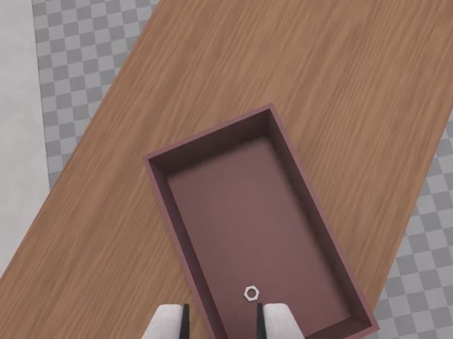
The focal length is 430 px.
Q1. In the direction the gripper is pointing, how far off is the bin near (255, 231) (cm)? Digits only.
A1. 19

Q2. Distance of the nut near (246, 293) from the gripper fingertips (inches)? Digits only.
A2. 8

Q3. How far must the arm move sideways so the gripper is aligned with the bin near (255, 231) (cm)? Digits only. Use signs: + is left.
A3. -2

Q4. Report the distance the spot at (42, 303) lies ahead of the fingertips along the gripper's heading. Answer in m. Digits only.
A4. 0.18

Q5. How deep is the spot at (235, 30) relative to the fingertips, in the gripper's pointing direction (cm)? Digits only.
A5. 28

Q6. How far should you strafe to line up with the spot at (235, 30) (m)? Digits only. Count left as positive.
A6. -0.01

